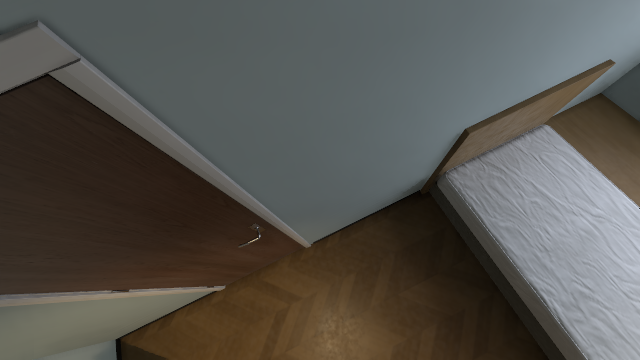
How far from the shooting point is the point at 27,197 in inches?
20.19

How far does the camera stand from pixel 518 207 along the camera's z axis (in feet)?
5.310

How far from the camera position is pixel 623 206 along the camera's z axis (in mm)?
1537

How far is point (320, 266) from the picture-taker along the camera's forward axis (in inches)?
82.20

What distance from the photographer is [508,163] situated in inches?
68.67

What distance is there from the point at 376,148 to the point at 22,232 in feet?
3.674

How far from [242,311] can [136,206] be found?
170.4cm

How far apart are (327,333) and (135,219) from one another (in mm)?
1706

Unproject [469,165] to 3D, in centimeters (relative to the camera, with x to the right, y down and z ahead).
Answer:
(111.7, -10.8, 177.8)

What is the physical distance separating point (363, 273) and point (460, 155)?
119.4 cm

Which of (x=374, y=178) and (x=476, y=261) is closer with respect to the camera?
(x=374, y=178)

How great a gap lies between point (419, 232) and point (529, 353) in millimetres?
1055

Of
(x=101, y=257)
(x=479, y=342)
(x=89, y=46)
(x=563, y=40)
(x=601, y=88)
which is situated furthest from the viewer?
(x=601, y=88)

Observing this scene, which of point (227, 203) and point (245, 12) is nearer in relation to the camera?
point (245, 12)

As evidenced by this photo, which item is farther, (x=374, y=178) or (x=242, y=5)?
(x=374, y=178)

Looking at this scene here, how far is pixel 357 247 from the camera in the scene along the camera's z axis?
210.8cm

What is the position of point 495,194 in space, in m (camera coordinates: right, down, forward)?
(1.233, 0.102, 1.672)

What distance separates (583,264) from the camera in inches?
56.87

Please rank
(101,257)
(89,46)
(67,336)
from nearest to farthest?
(89,46) < (101,257) < (67,336)

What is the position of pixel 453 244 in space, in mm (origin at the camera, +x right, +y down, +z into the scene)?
(1130, 546, 2014)

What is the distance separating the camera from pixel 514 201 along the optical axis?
5.371 ft

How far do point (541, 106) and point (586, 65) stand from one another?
0.254 meters

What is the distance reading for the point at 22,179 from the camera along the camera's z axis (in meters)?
0.474
